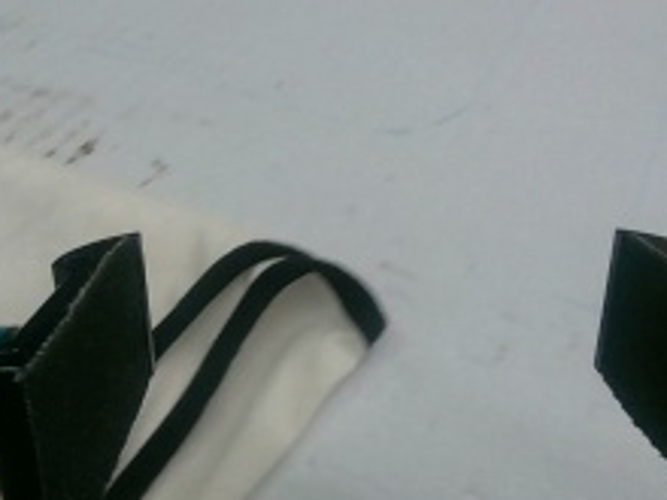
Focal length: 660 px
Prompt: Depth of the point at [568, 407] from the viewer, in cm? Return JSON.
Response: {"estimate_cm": 17.1}

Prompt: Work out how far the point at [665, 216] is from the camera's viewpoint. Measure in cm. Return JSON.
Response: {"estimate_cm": 22.3}

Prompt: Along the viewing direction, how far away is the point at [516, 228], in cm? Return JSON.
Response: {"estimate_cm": 21.8}

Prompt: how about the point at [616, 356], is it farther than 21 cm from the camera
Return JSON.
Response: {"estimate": false}

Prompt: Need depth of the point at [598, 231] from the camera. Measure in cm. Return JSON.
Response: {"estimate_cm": 21.8}

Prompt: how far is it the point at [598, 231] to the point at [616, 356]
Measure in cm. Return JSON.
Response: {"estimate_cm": 12.9}

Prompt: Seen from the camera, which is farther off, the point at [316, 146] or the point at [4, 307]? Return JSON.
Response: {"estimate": "point at [316, 146]"}

